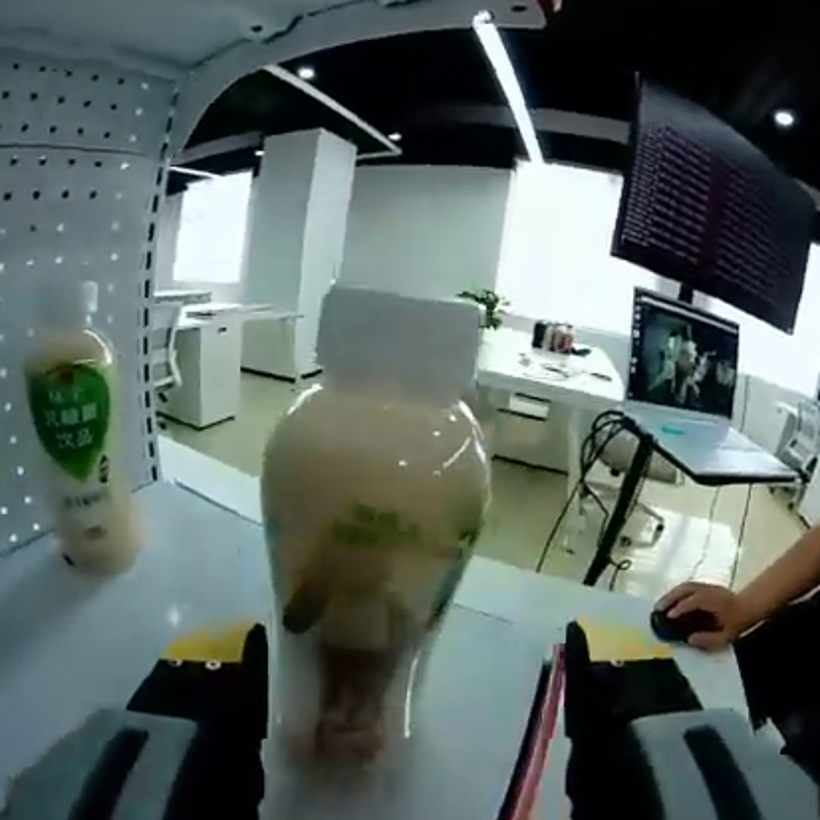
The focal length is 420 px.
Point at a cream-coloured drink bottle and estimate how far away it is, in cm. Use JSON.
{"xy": [374, 469], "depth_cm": 8.7}
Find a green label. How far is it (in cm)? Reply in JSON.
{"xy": [70, 396], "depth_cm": 16.6}
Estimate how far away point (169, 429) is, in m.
2.59
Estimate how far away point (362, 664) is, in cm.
10.5
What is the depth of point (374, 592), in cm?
9.3
